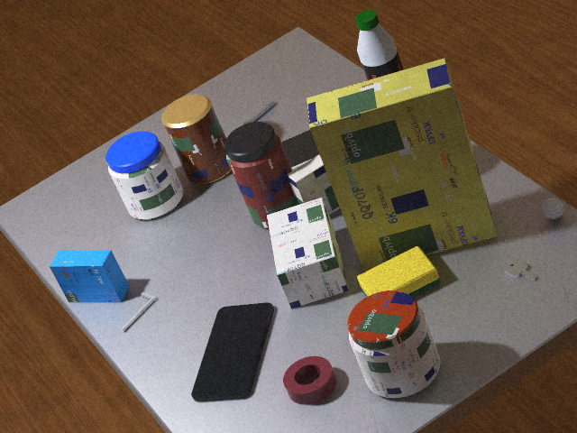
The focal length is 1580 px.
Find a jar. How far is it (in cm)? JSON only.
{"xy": [143, 175], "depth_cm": 216.2}
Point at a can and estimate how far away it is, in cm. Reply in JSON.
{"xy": [196, 138], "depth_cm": 218.6}
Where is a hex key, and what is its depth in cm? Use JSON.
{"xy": [140, 311], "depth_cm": 205.7}
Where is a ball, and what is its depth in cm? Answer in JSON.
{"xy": [553, 208], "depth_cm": 193.3}
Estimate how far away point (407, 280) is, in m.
1.911
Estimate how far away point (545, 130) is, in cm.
343.0
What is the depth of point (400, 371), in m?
1.764
